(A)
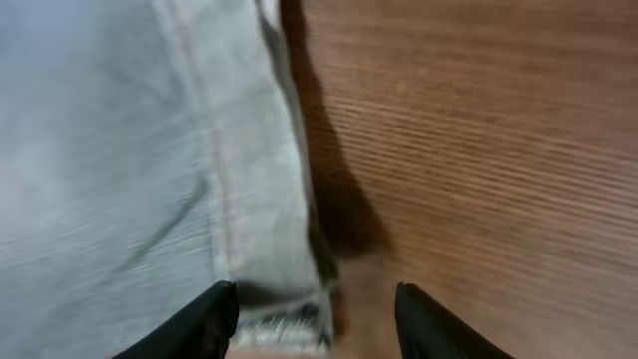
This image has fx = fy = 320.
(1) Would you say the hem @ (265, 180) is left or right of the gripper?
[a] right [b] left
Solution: b
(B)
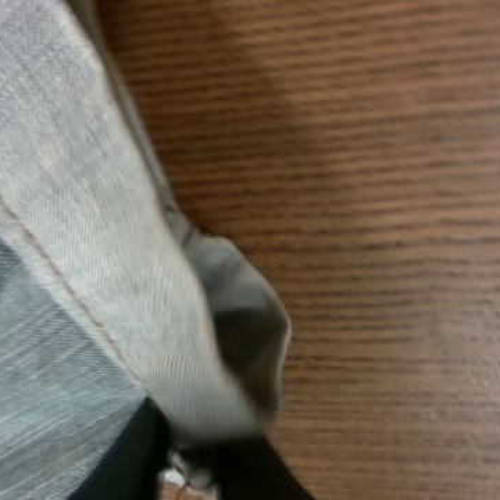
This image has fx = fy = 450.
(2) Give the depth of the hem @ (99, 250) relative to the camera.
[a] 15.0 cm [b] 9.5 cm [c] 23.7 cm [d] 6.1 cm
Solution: b
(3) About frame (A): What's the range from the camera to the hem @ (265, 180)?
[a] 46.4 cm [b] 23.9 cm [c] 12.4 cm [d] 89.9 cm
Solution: c
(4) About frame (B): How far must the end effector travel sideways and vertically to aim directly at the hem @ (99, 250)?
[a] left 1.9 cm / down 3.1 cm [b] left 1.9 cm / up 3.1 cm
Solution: b
